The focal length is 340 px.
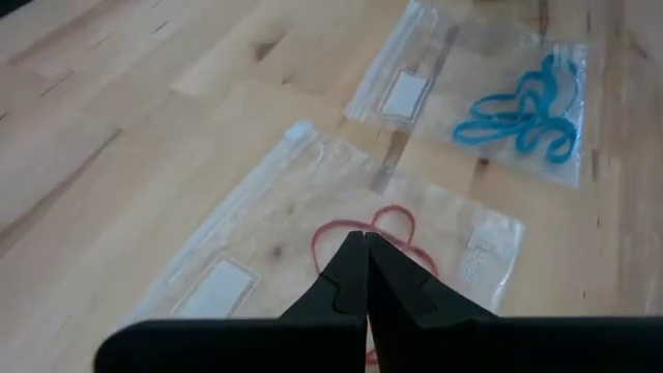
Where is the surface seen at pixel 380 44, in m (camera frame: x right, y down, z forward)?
(0.039, -0.123, 0.283)

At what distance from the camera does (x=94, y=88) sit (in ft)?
0.789

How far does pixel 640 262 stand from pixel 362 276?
20.2 centimetres

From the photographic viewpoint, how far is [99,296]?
0.543 ft

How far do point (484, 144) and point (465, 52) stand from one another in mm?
100

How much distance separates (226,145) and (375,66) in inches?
5.24

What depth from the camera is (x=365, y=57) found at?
0.273 meters

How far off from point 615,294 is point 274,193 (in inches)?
7.66

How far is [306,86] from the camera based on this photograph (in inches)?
9.90

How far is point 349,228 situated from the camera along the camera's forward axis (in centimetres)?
19.1

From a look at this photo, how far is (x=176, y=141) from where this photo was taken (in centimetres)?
21.9

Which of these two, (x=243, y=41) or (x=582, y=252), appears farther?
(x=243, y=41)

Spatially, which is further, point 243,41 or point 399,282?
point 243,41

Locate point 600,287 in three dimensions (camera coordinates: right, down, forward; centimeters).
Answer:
(14.2, 5.2, 17.8)

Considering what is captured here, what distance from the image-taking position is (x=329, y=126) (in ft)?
0.759

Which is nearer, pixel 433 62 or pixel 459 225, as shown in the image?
pixel 459 225

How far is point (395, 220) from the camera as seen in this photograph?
19.5 cm

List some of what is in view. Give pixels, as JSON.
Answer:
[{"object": "red bands", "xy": [395, 208]}]
